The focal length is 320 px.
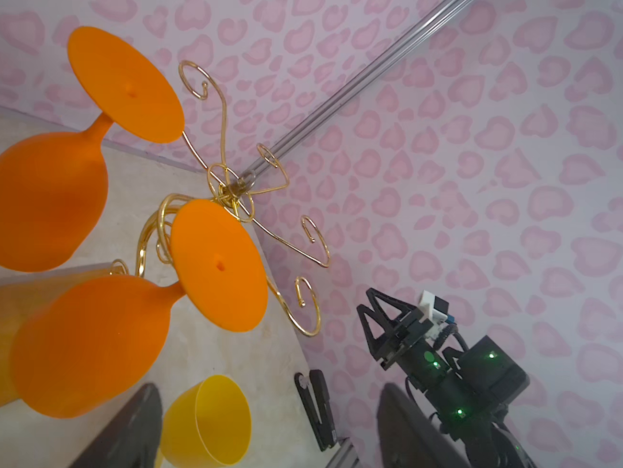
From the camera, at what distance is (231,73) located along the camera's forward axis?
2.120 feet

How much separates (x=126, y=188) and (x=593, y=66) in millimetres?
941

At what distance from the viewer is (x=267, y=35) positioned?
0.615 m

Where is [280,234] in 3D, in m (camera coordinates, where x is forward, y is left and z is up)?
(0.976, 0.100, 0.000)

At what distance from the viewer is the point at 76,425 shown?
360 millimetres

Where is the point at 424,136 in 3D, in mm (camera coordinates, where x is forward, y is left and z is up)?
(814, -266, 223)

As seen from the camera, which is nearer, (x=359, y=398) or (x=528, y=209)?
(x=528, y=209)

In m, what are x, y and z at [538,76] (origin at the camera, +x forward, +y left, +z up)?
(0.728, -0.468, 0.311)

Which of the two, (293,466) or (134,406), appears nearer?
(134,406)

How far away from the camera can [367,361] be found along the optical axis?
2.775ft

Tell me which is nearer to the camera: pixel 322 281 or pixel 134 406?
pixel 134 406

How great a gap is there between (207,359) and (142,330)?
1.333ft

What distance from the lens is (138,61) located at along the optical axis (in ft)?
0.641

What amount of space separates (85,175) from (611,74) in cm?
90.3

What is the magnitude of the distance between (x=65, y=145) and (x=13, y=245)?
0.288 feet

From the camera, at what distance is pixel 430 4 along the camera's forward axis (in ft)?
2.524

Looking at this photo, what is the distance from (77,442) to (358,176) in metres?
0.756

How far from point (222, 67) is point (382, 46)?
42.0 cm

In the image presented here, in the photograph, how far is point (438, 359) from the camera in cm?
52.0

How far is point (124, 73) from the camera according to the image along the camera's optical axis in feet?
0.589

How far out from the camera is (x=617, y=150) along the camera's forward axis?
2.224 feet

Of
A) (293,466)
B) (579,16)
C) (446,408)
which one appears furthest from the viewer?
(579,16)

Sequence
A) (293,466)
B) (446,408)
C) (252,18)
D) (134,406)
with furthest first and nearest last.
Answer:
(293,466), (252,18), (446,408), (134,406)
